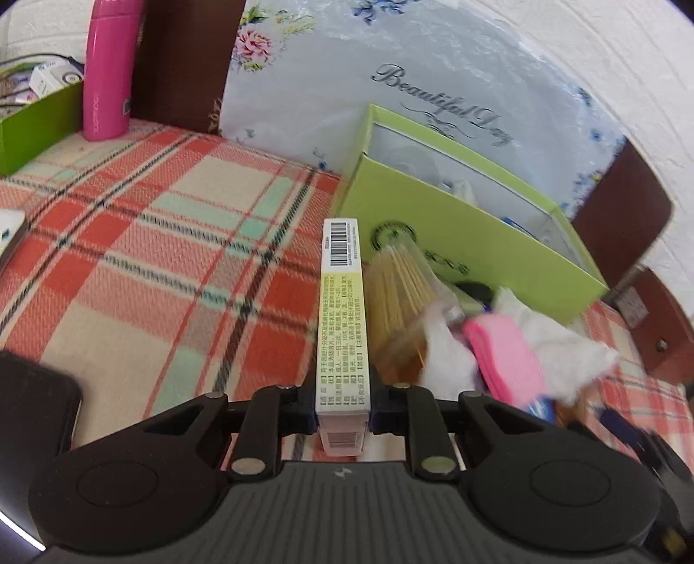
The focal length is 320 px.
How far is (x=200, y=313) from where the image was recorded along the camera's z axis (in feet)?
0.616

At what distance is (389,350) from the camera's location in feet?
0.604

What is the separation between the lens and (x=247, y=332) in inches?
7.60

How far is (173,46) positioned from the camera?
0.843 feet

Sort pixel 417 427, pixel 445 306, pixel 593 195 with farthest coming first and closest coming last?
pixel 593 195 → pixel 445 306 → pixel 417 427

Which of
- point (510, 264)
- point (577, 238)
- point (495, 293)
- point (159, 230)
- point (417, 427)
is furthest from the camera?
point (577, 238)

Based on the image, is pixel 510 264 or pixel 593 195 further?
pixel 593 195

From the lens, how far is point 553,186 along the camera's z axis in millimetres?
342

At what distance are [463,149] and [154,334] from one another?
355 millimetres

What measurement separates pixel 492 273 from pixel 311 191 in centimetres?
19.1

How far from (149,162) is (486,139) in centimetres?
36.8

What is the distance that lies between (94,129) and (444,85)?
40.2cm

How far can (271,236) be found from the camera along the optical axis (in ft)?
0.823

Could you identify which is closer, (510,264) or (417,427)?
(417,427)

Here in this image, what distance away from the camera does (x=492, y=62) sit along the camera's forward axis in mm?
251

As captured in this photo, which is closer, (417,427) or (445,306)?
(417,427)

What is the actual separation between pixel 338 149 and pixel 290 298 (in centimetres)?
21.9

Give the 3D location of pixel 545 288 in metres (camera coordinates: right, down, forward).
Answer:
(0.191, -0.005, 0.261)

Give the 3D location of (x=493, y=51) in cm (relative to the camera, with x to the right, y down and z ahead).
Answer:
(16.0, -25.7, 24.2)

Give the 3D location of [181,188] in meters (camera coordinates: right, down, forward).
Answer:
(-0.144, -0.095, 0.252)

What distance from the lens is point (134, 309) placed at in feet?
0.558

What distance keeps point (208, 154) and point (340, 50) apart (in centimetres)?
17.8

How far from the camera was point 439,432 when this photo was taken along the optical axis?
0.072 metres
